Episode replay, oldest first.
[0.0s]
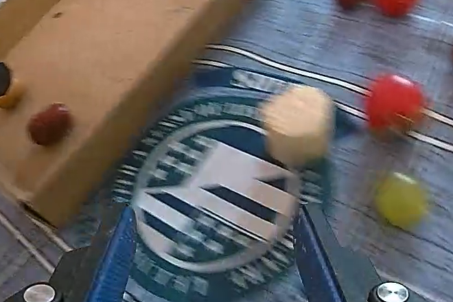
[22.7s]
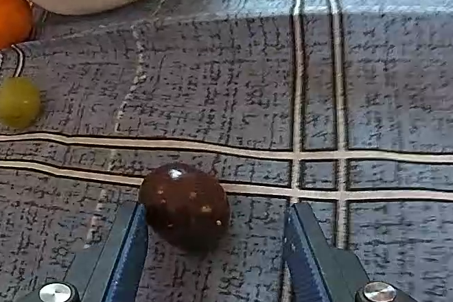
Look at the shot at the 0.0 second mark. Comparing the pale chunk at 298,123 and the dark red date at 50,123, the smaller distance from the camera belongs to the pale chunk.
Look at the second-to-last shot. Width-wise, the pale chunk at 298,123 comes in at 32 mm.
